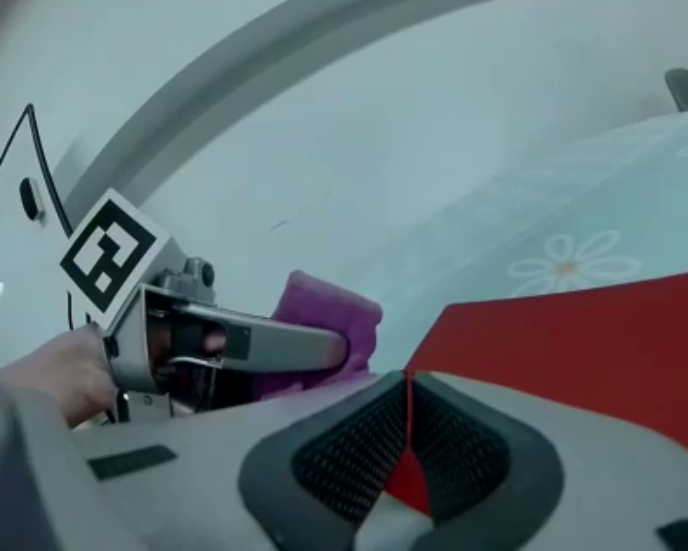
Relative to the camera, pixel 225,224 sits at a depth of 801 millimetres.
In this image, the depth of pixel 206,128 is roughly 705 millimetres.
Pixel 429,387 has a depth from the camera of 94 millimetres.
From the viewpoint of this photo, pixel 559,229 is 279 millimetres away.
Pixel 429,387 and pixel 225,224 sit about 833 millimetres from each other.
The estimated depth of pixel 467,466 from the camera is 70 millimetres.
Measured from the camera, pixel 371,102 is 657 millimetres away.
